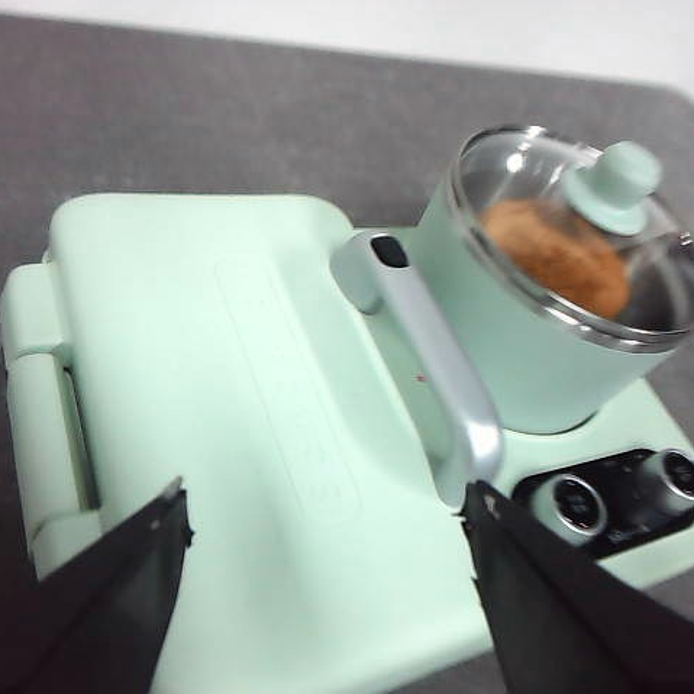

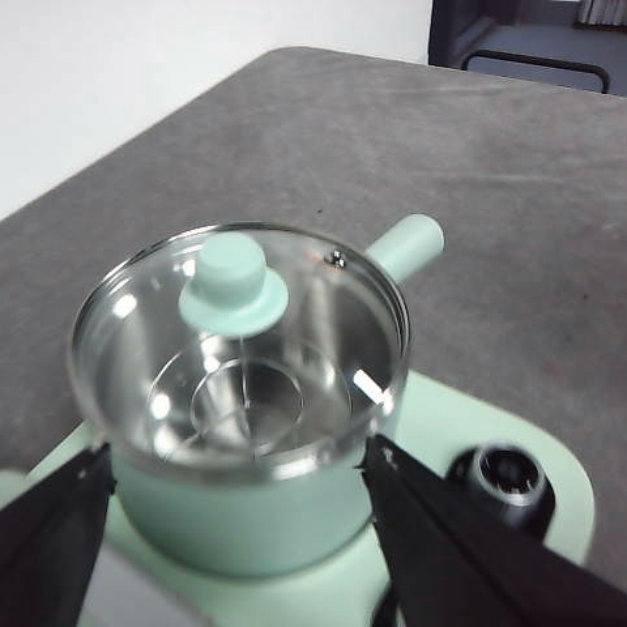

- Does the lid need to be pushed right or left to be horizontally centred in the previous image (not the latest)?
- Left
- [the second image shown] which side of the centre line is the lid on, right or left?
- Left
